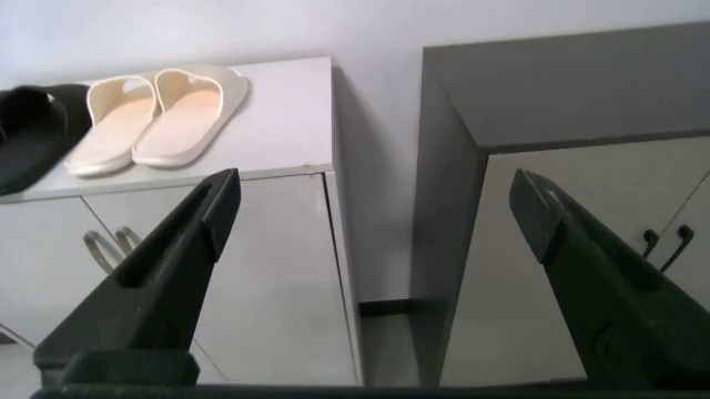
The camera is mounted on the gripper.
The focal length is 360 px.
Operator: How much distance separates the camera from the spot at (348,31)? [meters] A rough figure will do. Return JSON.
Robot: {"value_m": 0.58}
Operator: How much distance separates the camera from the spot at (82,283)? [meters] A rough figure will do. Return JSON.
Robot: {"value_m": 0.50}
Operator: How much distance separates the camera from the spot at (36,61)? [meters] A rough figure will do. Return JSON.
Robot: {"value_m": 0.57}
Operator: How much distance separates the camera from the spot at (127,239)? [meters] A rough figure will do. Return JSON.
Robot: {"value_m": 0.44}
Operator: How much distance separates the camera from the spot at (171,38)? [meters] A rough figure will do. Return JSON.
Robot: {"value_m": 0.56}
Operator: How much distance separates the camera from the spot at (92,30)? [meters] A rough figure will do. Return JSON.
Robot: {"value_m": 0.55}
